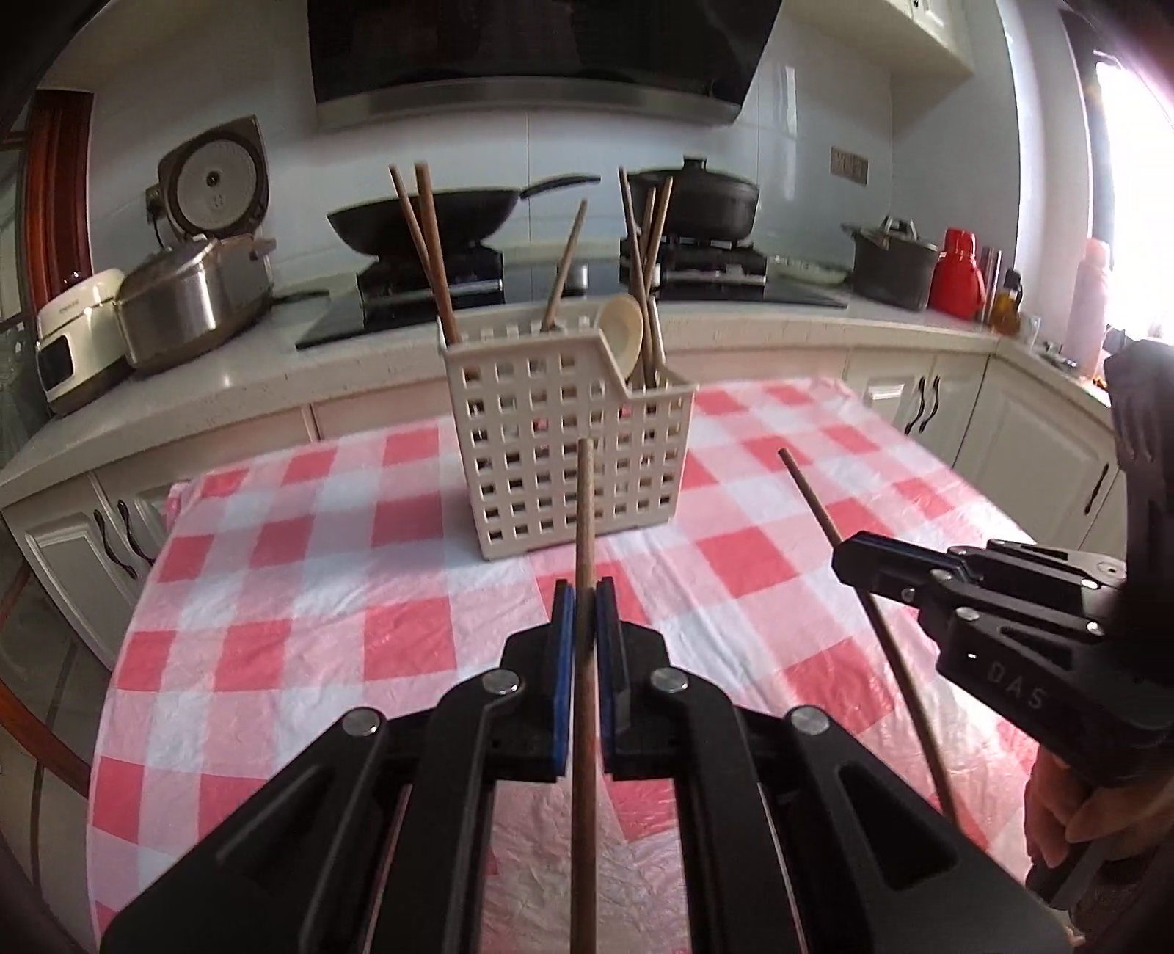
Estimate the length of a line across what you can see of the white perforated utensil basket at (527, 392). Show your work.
Real size ≈ 14.1 cm
Opposite edges: (458, 441), (694, 395)
Size in the image = √((694 - 458)² + (441 - 395)²) = 240 px
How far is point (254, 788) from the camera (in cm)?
14.6
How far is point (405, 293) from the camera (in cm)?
56.5
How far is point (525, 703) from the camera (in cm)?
7.2
